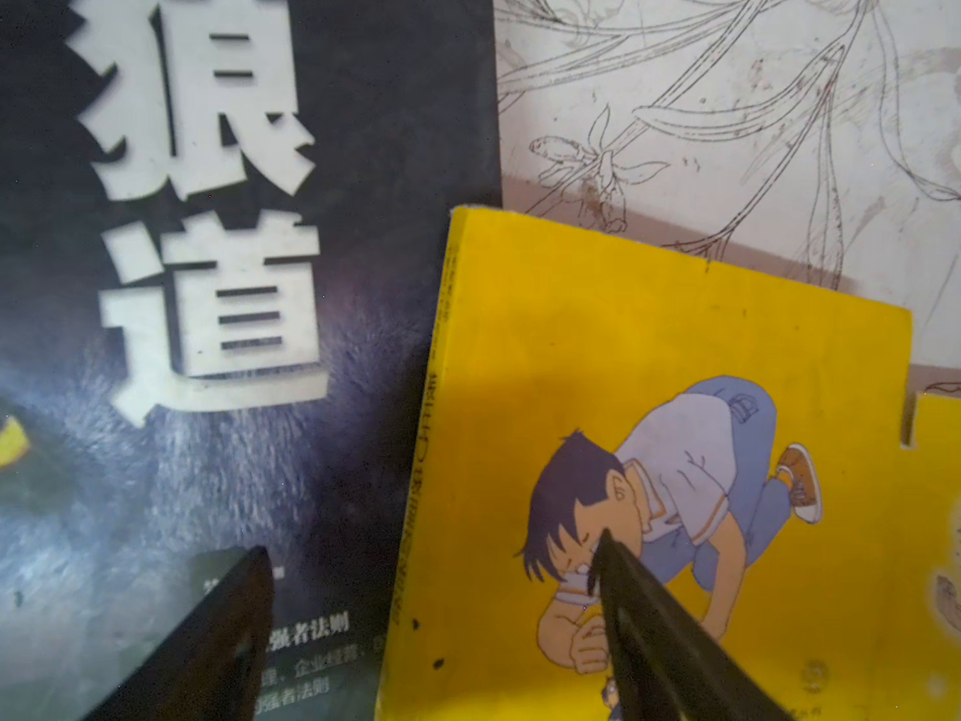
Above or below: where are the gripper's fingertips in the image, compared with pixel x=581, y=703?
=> Above.
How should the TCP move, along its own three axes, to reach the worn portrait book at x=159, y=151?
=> Left 64 millimeters / up 74 millimeters / forward 49 millimeters.
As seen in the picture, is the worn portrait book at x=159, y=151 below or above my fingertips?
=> Above.
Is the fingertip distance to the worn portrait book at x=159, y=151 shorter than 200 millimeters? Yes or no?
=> Yes.
